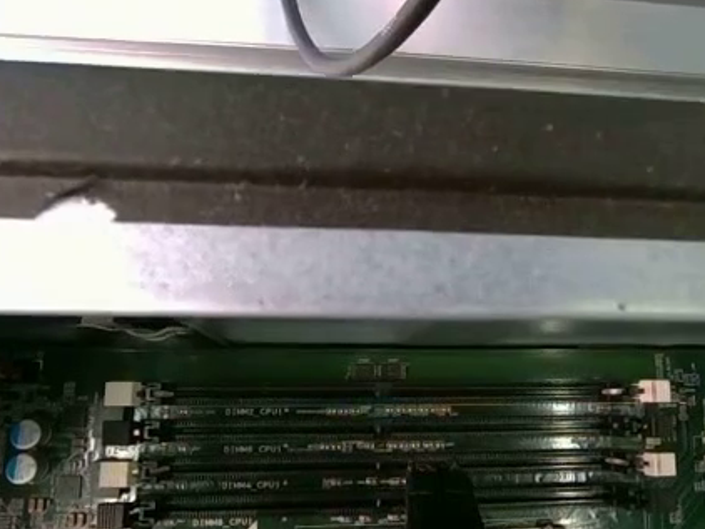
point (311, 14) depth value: 25.1 cm
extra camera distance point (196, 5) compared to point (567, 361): 4.9 cm
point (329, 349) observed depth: 19.7 cm
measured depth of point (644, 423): 18.7 cm
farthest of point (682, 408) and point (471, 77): point (471, 77)
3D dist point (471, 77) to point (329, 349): 12.6 cm
